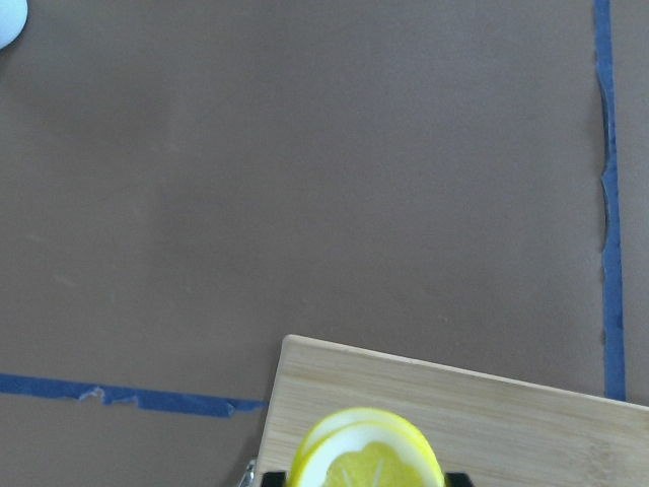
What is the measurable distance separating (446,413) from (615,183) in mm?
161

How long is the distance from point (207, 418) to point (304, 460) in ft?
0.399

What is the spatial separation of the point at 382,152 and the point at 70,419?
0.226 meters

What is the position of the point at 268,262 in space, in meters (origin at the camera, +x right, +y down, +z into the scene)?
(-0.032, 0.011, 0.264)

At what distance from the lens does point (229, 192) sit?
274 millimetres

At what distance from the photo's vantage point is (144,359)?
0.255 meters

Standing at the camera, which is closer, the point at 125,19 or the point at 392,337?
the point at 392,337

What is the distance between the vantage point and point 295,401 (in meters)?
0.228

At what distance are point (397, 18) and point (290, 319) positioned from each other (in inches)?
7.75

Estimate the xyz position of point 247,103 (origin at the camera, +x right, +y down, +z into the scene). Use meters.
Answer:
(-0.047, -0.084, 0.286)

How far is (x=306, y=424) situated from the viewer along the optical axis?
0.225 m

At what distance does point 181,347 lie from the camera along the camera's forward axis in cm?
25.6

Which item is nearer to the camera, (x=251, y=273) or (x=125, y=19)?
(x=251, y=273)

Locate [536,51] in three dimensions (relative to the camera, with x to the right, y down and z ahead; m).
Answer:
(0.128, -0.116, 0.285)

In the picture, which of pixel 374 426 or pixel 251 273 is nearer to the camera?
pixel 374 426

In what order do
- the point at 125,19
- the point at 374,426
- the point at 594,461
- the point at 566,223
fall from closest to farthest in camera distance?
the point at 374,426
the point at 594,461
the point at 566,223
the point at 125,19

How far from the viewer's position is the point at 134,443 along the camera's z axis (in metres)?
0.246

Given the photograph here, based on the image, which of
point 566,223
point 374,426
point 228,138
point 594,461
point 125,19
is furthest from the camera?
point 125,19

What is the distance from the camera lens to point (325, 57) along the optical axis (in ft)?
0.954

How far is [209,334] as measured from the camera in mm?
257

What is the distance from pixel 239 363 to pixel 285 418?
0.042 m

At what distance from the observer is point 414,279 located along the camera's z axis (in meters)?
0.258

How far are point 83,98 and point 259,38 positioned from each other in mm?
116
